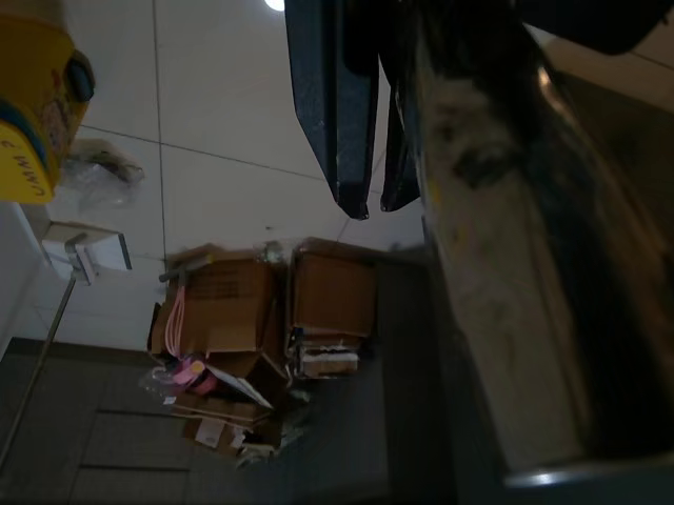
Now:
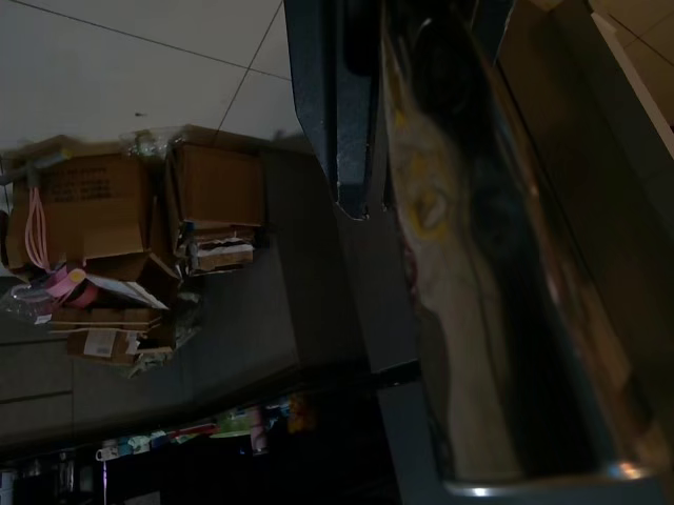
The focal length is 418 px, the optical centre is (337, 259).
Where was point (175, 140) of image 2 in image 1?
[298, 249]
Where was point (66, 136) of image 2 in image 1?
[213, 244]
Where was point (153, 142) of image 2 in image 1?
[279, 251]
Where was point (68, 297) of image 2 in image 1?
[192, 383]
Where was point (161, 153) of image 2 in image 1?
[286, 260]
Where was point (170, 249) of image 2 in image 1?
[282, 350]
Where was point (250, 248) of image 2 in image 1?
[354, 358]
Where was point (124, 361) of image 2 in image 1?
[227, 453]
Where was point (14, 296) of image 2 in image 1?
[153, 376]
